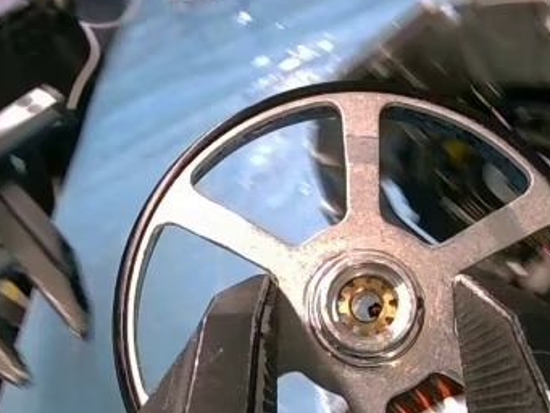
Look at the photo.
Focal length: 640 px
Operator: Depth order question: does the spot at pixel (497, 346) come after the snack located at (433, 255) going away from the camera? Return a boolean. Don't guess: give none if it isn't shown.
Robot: none
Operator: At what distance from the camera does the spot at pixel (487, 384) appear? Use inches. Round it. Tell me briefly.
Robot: Relative to the camera, the spot at pixel (487, 384) sits at a depth of 3 in.
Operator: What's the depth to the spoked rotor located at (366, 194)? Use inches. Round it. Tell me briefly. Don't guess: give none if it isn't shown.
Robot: In camera coordinates, the spoked rotor located at (366, 194) has a depth of 4 in.
